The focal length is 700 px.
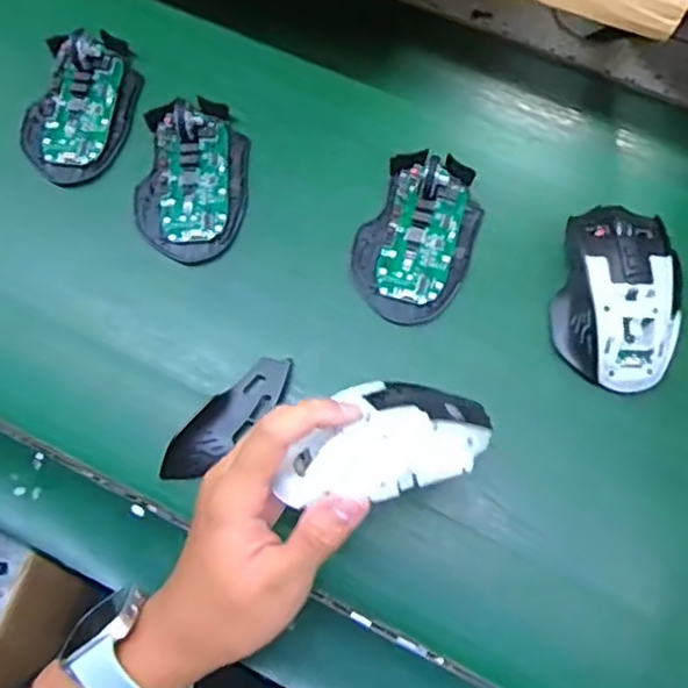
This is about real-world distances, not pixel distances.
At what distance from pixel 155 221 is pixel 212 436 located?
153 millimetres

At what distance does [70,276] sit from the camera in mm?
460

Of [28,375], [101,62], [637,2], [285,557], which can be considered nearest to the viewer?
[285,557]

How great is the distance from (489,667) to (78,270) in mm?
368

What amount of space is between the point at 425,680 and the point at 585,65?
1.387 ft

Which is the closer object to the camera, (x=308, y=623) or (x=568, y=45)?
(x=308, y=623)

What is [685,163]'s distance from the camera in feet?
1.755

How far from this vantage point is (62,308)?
1.496ft

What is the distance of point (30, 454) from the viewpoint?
0.431 metres

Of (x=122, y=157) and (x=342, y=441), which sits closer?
(x=342, y=441)

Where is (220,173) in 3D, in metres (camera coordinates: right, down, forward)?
(-0.084, -0.116, 0.477)

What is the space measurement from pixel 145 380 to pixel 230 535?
0.472 ft

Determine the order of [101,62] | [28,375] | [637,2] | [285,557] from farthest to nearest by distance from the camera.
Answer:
1. [101,62]
2. [28,375]
3. [637,2]
4. [285,557]

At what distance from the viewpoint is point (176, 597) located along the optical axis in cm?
35.1

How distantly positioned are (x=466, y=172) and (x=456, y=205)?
0.075 ft

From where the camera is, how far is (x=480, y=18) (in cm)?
51.8

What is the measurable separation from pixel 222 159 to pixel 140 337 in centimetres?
13.4

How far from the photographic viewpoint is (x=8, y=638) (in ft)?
1.777

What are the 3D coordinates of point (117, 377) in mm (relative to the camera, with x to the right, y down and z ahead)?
(-143, 21, 443)

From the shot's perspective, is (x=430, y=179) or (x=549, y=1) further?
(x=430, y=179)

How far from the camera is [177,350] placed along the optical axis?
0.450 metres

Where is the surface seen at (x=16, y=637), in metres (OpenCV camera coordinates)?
(-0.253, 0.227, 0.543)

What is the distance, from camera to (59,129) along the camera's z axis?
1.589 feet
